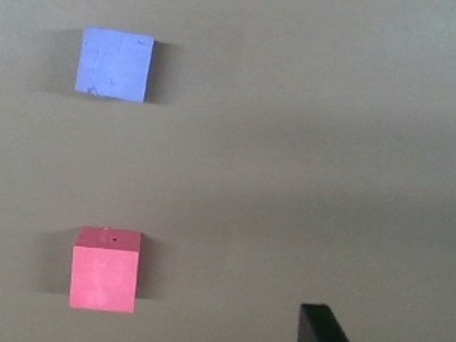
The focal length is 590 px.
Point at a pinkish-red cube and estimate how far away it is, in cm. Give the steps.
Pixel: (105, 253)
Edge pixels: (101, 308), (109, 228)
Span in the image = sqrt((109 - 101)**2 + (308 - 228)**2) = 80 px
Actual span ~ 7.5 cm
Depth = focal length * actual span / span in the image = 590 * 7.5 / 80 = 55.3 cm
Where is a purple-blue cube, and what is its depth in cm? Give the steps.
Pixel: (116, 58)
Edge pixels: (81, 58), (148, 70)
Span in the image = sqrt((148 - 81)**2 + (70 - 58)**2) = 68 px
Actual span ~ 6.0 cm
Depth = focal length * actual span / span in the image = 590 * 6.0 / 68 = 52.1 cm
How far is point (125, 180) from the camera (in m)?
0.588
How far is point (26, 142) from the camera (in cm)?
58.3
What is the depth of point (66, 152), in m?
0.584
